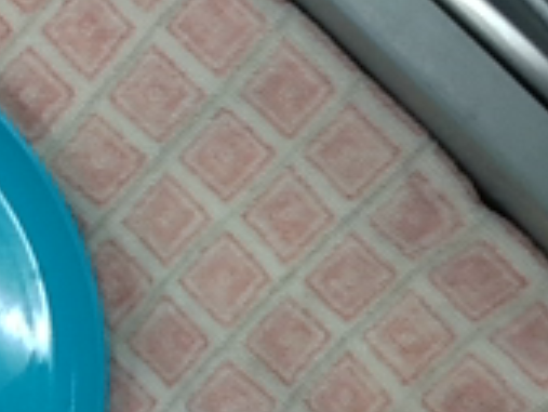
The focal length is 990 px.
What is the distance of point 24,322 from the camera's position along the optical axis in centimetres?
24.1

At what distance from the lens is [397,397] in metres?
0.241

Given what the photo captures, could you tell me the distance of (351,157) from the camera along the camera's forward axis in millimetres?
236

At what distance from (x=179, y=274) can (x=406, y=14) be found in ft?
0.268

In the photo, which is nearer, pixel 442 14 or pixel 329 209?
pixel 442 14

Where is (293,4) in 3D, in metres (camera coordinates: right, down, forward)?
(0.004, -0.047, 0.239)

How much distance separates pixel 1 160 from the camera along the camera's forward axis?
0.779 feet

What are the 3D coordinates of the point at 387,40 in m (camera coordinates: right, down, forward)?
(0.024, -0.035, 0.217)

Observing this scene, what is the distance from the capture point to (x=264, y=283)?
0.242 meters

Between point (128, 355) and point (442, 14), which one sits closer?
point (442, 14)

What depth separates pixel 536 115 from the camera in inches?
8.44

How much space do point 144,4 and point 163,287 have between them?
68 millimetres

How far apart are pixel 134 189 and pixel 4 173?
3.2 centimetres

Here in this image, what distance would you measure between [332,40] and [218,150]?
3.7cm

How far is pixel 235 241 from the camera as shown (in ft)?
0.795

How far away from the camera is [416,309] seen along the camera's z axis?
243mm

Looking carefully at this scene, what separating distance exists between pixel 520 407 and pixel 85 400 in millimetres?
103

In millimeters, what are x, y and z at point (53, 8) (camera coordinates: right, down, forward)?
(-54, -48, 244)

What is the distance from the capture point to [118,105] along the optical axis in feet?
0.798

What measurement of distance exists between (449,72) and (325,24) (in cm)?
3.4
